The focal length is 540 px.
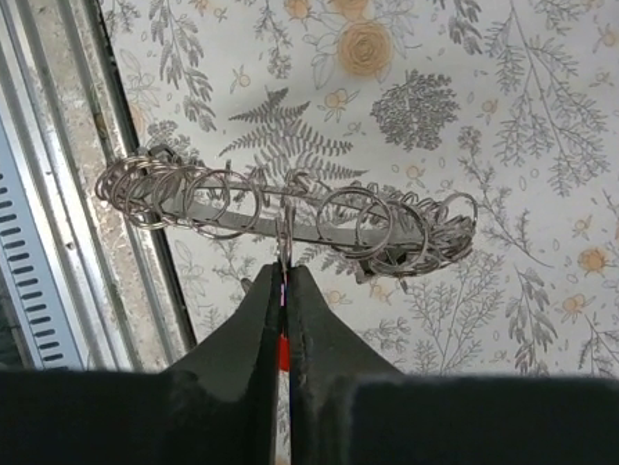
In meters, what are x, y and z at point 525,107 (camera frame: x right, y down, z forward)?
(0.158, -0.092, 0.398)

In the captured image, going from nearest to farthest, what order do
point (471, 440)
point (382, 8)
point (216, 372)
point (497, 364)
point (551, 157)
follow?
point (471, 440) < point (216, 372) < point (382, 8) < point (551, 157) < point (497, 364)

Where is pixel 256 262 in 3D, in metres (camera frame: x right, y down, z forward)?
(-0.042, 0.023, 0.428)

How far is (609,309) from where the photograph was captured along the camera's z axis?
1.427 feet

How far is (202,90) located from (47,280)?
199 millimetres

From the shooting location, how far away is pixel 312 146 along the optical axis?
0.405 meters

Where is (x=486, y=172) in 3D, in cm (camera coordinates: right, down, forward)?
(13.3, -4.6, 40.9)

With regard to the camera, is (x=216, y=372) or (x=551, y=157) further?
(x=551, y=157)

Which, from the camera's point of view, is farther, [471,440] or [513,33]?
[513,33]

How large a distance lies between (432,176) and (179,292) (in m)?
0.219

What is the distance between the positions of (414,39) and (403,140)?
73mm

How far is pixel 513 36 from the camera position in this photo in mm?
386

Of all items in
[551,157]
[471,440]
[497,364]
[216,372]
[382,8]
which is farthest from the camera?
[497,364]

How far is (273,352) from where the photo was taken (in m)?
0.088

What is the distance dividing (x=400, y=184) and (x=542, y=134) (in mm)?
110

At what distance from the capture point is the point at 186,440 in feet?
0.106

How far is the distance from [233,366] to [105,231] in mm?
376

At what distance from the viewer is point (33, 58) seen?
0.391 metres

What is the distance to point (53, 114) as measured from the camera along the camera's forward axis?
0.400m

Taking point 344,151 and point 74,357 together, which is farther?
point 74,357

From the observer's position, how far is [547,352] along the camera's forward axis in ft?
1.455

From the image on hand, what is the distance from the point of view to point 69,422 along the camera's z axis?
0.032 meters

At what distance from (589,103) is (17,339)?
486 mm
